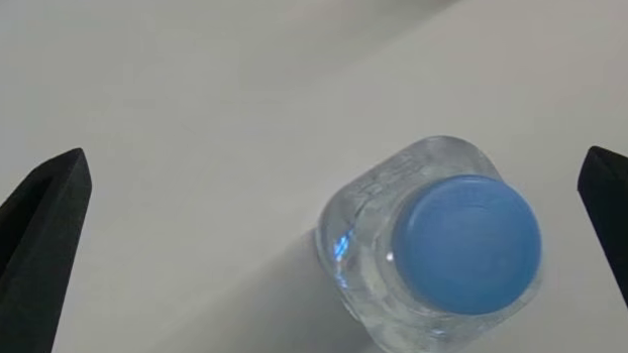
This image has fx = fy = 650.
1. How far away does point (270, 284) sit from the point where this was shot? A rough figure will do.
317 mm
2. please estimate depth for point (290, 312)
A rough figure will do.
315 mm
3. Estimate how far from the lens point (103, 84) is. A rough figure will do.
332 mm
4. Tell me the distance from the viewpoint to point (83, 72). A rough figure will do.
333 mm
